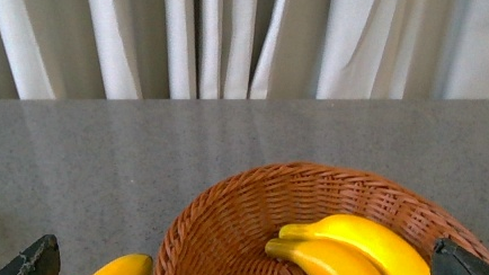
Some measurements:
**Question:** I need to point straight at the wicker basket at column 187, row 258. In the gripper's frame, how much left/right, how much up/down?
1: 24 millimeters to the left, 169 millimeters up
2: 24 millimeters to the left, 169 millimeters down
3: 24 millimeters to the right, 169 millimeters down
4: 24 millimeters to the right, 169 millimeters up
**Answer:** 2

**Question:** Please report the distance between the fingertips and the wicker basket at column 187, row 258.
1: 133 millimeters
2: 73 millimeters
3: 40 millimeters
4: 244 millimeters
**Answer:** 4

